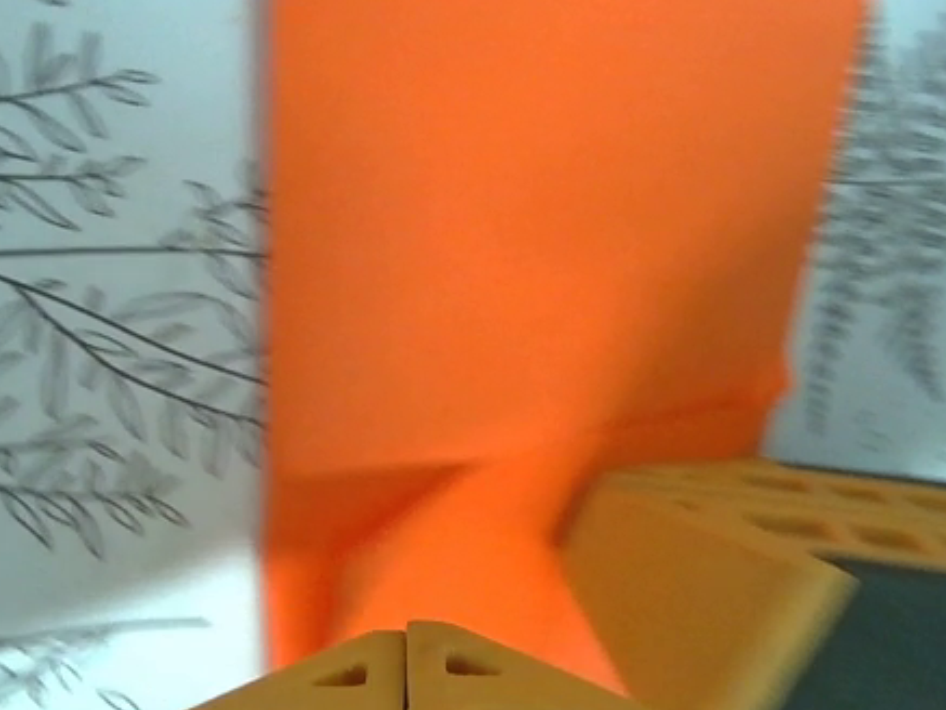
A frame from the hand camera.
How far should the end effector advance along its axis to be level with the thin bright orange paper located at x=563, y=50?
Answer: roughly 1.6 in
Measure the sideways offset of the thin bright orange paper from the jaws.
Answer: right 0.7 in
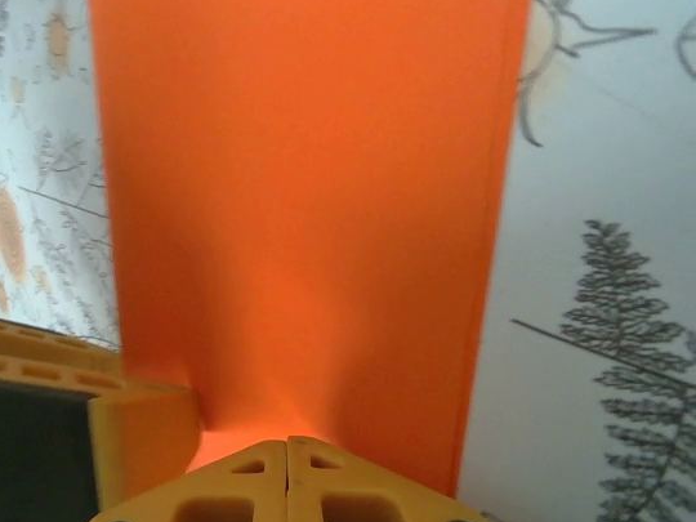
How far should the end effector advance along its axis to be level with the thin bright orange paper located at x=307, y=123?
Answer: roughly 0.9 in
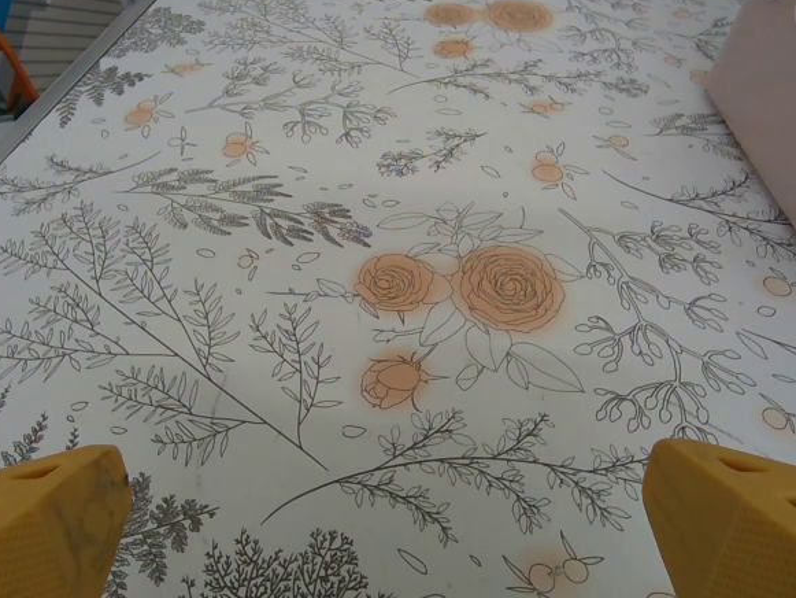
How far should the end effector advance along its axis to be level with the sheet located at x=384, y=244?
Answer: roughly 4.9 in
